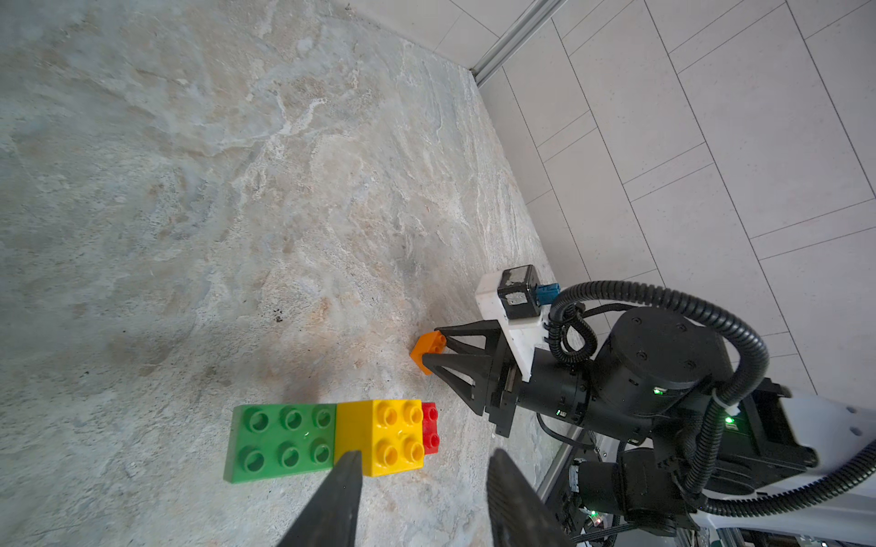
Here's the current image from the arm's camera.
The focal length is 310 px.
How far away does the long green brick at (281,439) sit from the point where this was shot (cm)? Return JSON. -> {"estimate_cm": 14.6}
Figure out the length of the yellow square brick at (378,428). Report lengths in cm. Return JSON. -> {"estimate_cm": 4.5}
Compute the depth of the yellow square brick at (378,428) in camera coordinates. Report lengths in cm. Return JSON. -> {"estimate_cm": 14.2}
